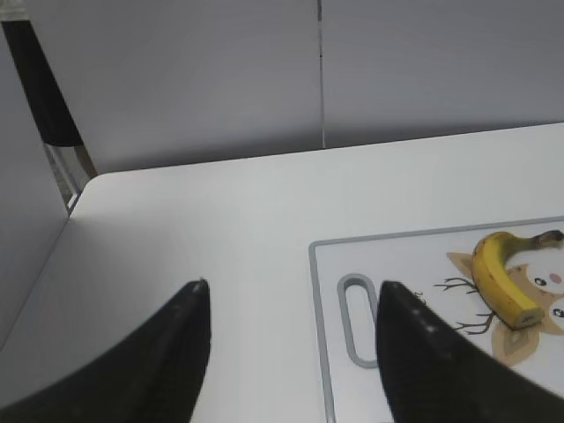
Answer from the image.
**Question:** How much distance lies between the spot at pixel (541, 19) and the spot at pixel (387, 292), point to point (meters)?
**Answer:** Roughly 0.664m.

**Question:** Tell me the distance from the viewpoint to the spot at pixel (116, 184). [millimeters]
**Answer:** Roughly 712mm.

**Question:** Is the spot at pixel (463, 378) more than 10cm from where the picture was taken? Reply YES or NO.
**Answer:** NO.

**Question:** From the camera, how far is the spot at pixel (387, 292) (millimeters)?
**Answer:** Roughly 109mm.

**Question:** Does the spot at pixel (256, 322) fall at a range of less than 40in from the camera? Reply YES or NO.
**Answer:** YES.

